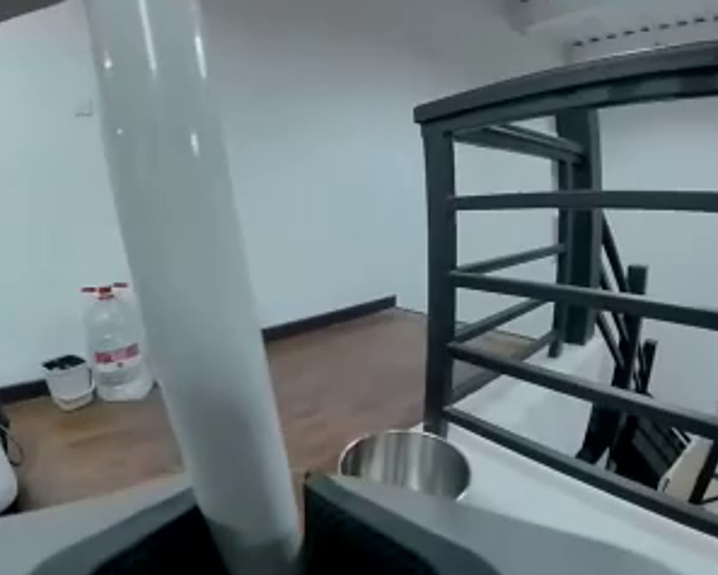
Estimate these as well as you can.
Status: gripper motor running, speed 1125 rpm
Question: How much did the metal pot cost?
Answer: I can't tell the price of the metal pot from a photo.

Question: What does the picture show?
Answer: An indoor space with white walls, a brown wood-look floor, a dark railing, a shiny metal container, a large clear bottle and a small white bucket, seen past a pale pole in the foreground.

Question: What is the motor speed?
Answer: The gripper motor speed is 1125 rpm.

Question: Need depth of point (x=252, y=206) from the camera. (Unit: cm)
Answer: 191.1 centimeters

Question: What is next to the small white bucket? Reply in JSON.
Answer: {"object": "small white bucket", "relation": "next to", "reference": "large clear plastic bottle"}

